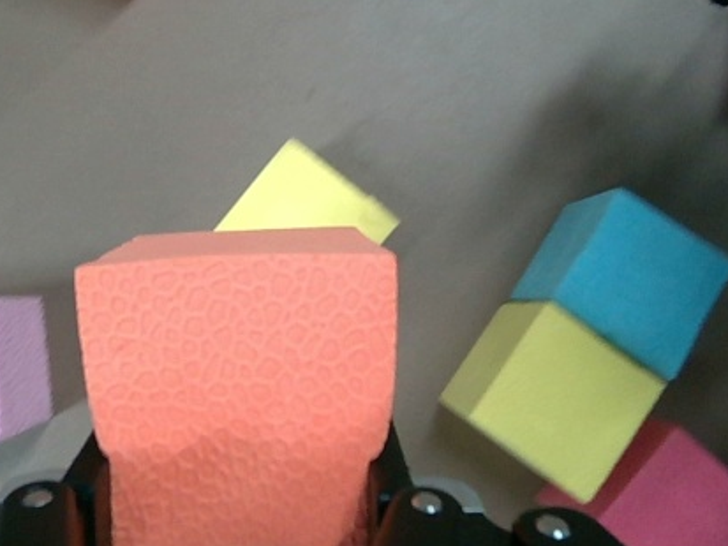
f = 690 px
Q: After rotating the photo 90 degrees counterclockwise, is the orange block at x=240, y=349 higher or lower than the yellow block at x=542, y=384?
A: lower
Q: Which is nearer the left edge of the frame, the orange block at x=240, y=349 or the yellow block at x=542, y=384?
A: the orange block
